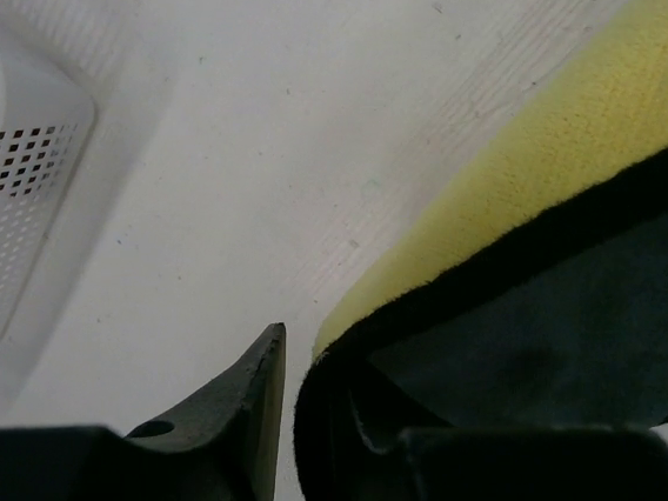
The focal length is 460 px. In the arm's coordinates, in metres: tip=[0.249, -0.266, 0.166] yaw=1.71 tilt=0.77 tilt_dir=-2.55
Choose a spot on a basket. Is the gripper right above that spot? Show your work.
Basket: at (35, 121)
Going straight down, the gripper lands at: (412, 256)
Gap right in the image ≈ -0.229 m
Gap up in the image ≈ 0.083 m
Image right, in the arm's axes = (cos(yaw), sin(yaw)) = (cos(1.71), sin(1.71)) = (-0.139, 0.990)
Image up, in the arm's axes = (-sin(yaw), cos(yaw)) = (-0.990, -0.139)
Move = gap right * image right + gap up * image up = -0.229 * (-0.139, 0.990) + 0.083 * (-0.990, -0.139) = (-0.050, -0.238) m
Goal = tip + move = (0.249, -0.266) + (-0.050, -0.238) = (0.199, -0.504) m
Length of the move = sqrt((-0.050)^2 + (-0.238)^2) = 0.243 m
Lined up (within 0.02 m)? 0.243 >= 0.02, so no
